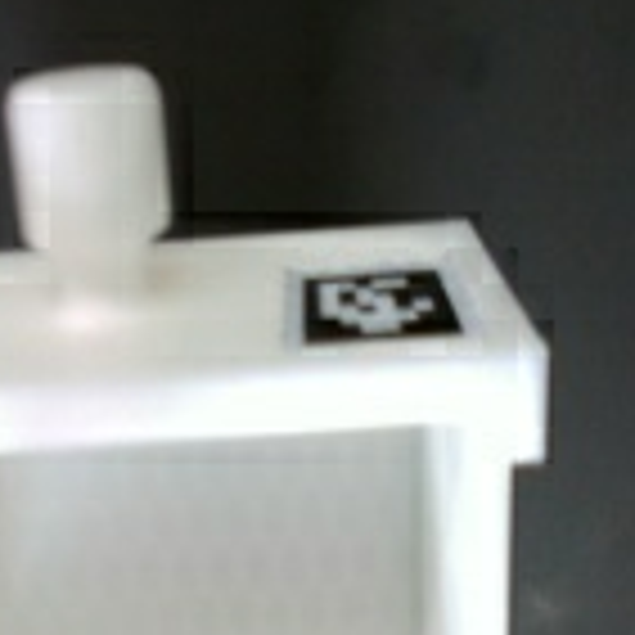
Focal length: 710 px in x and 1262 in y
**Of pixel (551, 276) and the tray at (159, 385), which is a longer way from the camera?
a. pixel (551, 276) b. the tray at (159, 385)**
a.

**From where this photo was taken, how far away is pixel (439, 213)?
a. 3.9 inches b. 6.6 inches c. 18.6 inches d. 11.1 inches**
b.

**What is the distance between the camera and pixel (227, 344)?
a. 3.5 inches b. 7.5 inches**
a.

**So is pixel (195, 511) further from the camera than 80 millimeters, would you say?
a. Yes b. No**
a.

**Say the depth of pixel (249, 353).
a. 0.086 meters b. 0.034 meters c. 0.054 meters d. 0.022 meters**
a.

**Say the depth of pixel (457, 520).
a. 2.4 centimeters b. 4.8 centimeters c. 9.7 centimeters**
c.

